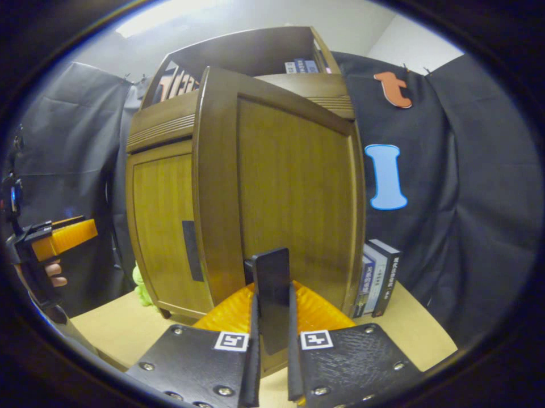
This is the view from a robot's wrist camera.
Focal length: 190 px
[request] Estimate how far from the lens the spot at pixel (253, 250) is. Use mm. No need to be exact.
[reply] 172 mm
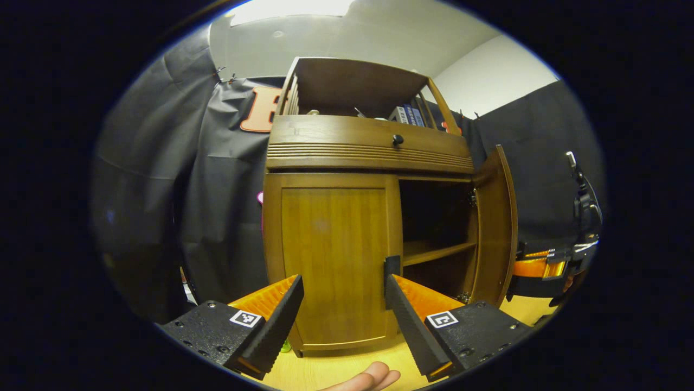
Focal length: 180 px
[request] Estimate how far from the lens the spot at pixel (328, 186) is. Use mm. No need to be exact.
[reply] 308 mm
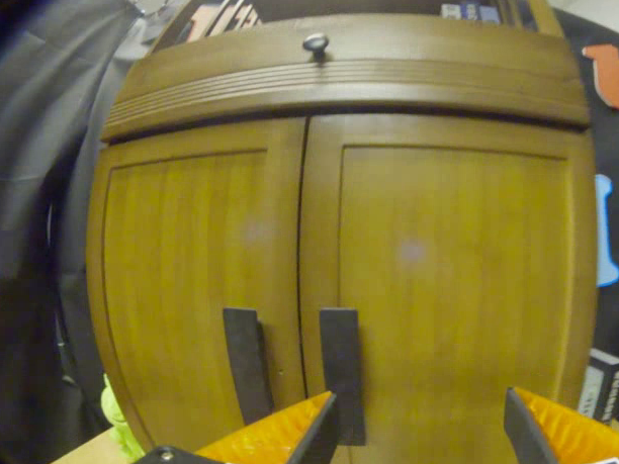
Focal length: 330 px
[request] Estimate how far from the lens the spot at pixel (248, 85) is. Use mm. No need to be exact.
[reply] 302 mm
